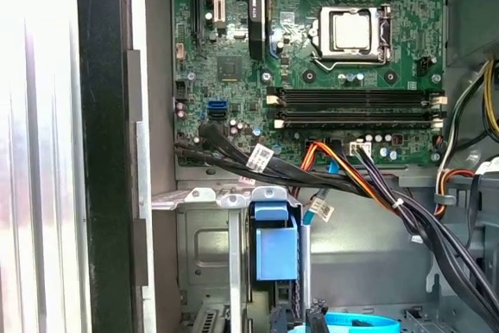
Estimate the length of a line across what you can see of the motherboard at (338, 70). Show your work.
True span ≈ 24.4 cm
Opposite edges: (174, 70), (441, 70)
Apparent span = 441 - 174 = 267 px
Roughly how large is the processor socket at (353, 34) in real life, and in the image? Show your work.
True span ≈ 7.4 cm
Opposite edges: (309, 34), (390, 34)
Apparent span = 390 - 309 = 81 px
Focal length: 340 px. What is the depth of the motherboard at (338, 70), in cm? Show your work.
Depth = focal length * true span / apparent span = 340 * 24.4 / 267 = 31.1 cm
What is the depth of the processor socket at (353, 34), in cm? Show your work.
Depth = focal length * true span / apparent span = 340 * 7.4 / 81 = 31.1 cm
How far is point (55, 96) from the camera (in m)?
0.312
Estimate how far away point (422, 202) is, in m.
0.331
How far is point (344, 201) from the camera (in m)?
0.335
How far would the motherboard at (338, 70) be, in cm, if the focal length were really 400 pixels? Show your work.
Depth = focal length * true span / apparent span = 400 * 24.4 / 267 = 36.6 cm
